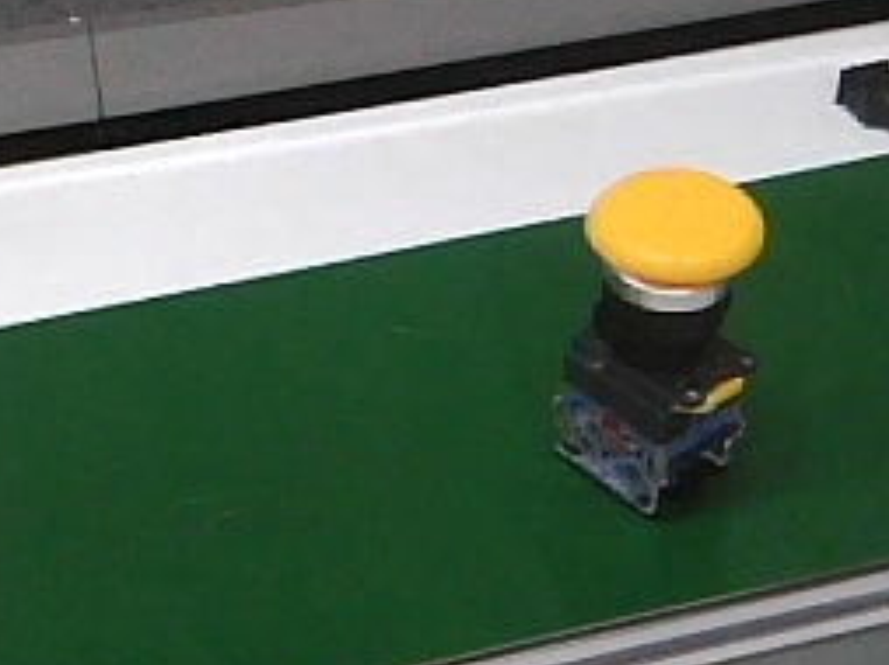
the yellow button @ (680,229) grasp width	3.7 cm.
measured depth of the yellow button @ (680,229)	36.8 cm.
